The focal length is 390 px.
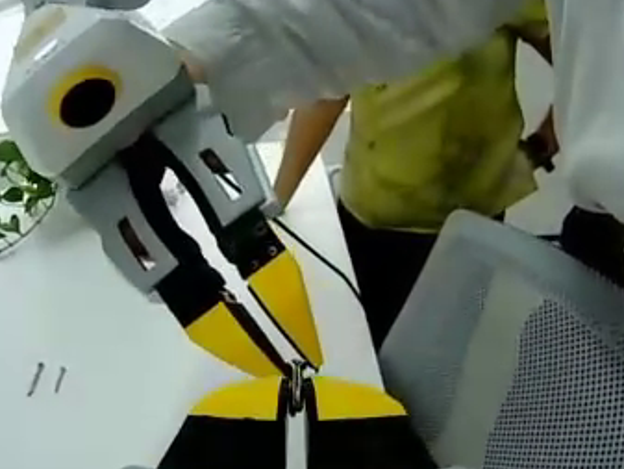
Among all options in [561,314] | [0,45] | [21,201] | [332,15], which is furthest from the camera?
[0,45]

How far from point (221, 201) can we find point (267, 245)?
0.088ft

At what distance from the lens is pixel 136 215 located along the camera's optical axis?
158 mm

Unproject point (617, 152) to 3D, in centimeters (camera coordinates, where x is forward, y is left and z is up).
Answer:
(14.9, -15.4, 3.7)

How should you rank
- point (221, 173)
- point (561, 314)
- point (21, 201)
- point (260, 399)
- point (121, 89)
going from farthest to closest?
point (21, 201)
point (561, 314)
point (221, 173)
point (121, 89)
point (260, 399)

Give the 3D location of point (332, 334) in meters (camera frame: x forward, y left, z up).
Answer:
(0.405, -0.022, -0.106)

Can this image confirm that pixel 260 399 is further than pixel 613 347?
No

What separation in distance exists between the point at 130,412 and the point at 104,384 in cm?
4.9

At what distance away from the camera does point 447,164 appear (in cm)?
62.4

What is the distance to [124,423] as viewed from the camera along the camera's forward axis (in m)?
0.271

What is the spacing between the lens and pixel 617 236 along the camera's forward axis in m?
0.178

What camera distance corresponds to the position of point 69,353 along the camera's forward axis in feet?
1.141

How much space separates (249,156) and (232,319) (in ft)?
0.226

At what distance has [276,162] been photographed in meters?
1.369

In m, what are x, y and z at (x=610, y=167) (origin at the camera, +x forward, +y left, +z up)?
(0.156, -0.153, 0.030)

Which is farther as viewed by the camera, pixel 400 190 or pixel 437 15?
pixel 400 190

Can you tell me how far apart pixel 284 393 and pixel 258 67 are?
207 millimetres

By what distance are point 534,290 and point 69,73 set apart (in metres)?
0.284

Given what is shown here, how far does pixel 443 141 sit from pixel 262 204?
20.70 inches

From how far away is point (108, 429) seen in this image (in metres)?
0.261

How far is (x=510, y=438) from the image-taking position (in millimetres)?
210

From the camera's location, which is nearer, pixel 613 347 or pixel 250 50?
pixel 613 347

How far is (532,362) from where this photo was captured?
219 mm
